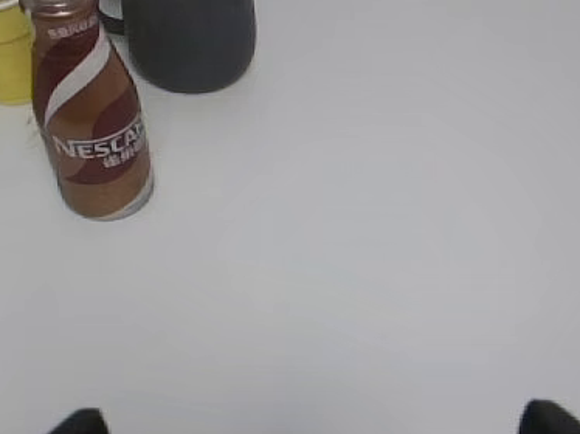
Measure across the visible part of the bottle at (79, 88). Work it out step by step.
Physical size ≈ 5.0 cm
Endpoints: (33, 98), (130, 78)
Size in pixels = √((130 − 33)² + (98 − 78)²) = 99 px
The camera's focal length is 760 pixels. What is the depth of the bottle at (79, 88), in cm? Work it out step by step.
Distance = focal length × physical size ÷ size in pixels = 760 × 5.0 ÷ 99 = 38.4 cm
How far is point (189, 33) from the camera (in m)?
0.488
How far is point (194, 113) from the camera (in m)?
0.513
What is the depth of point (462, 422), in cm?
38.3
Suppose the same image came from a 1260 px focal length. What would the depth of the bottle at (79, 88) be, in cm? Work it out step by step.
Distance = focal length × physical size ÷ size in pixels = 1260 × 5.0 ÷ 99 = 63.6 cm
